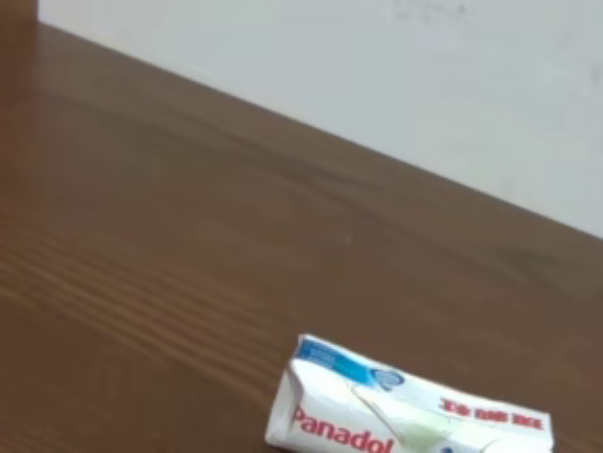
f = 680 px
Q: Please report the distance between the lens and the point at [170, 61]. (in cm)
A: 71.1
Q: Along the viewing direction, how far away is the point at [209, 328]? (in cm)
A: 38.5
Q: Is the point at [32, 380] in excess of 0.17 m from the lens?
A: yes
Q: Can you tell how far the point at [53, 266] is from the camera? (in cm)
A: 41.1
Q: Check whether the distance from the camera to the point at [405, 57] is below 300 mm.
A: no
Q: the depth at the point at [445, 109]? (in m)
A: 0.606
